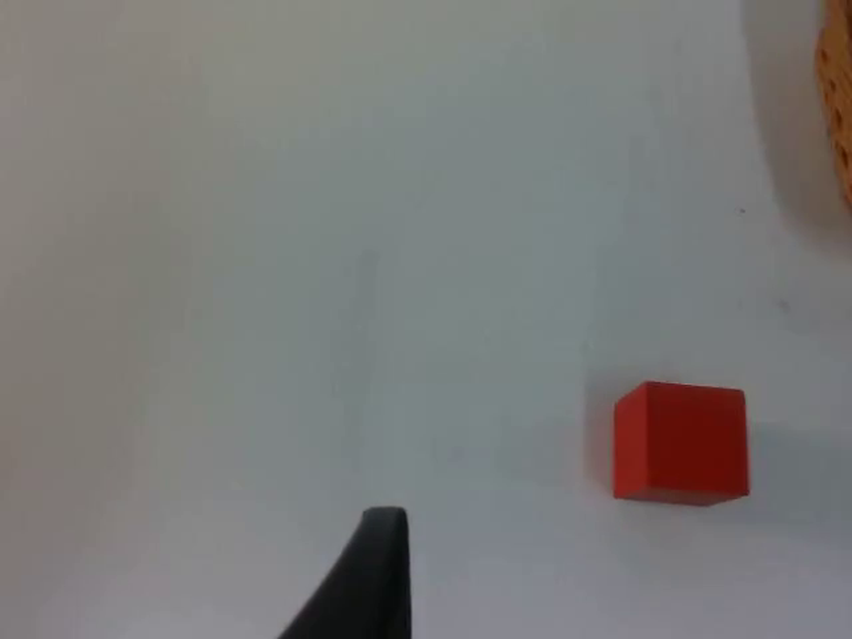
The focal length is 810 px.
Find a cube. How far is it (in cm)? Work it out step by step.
Pixel: (679, 442)
Edge pixels: (611, 443), (747, 443)
Apparent size = 747 - 611 = 136 px
Actual size: about 6.7 cm
Depth = focal length * actual size / apparent size = 810 * 6.7 / 136 = 39.9 cm
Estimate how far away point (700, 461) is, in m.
0.364
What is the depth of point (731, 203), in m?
0.472
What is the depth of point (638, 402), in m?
0.383
